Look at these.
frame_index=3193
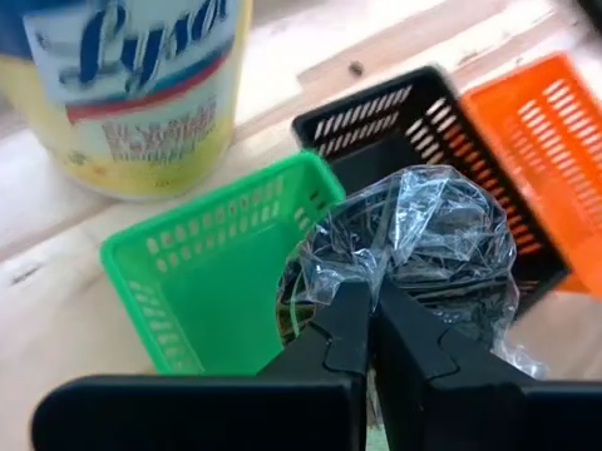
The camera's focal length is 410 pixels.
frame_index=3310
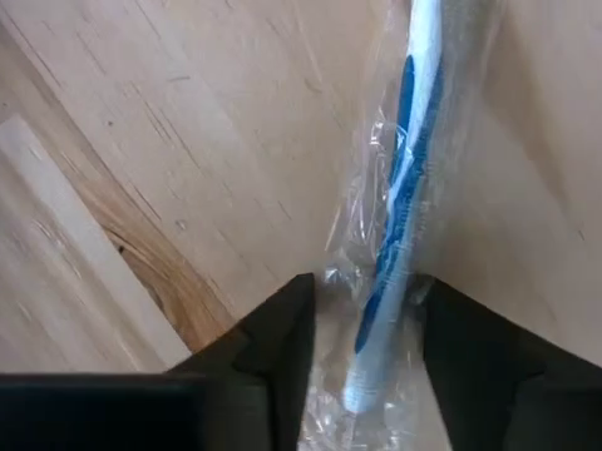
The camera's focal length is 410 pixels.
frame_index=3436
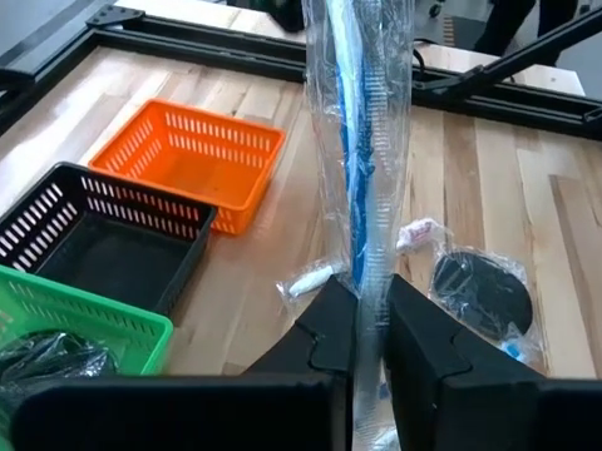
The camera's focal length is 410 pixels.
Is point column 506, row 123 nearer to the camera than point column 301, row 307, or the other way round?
The nearer one is point column 301, row 307.
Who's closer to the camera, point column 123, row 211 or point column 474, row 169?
Point column 123, row 211.
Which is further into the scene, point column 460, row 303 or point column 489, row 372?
Point column 460, row 303, I'd say.
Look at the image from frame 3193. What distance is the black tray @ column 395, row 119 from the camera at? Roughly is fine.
Somewhere near 280 millimeters.
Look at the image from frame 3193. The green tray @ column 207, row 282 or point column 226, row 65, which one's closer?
Point column 226, row 65 is closer to the camera.
